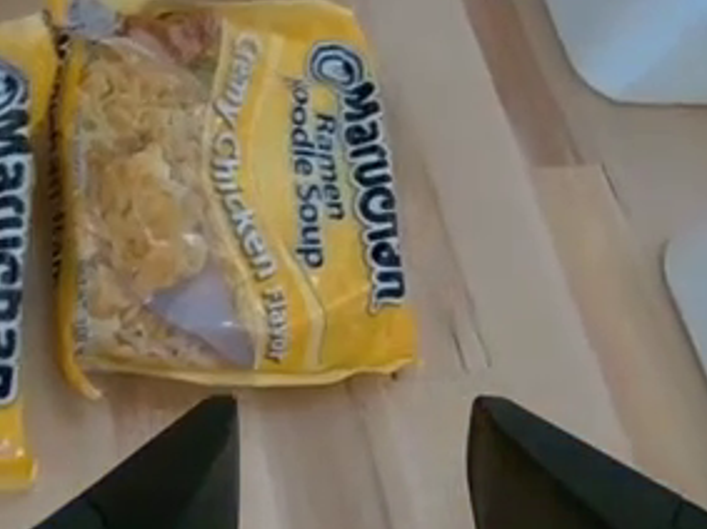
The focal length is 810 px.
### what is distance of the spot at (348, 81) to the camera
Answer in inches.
10.9 in.

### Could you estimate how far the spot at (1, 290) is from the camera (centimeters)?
20.2 cm.

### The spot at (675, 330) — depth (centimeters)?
32.0 cm.

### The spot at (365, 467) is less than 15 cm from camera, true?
No.

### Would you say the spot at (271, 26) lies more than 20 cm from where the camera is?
Yes.

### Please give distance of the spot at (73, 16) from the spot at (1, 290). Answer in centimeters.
9.3 cm.

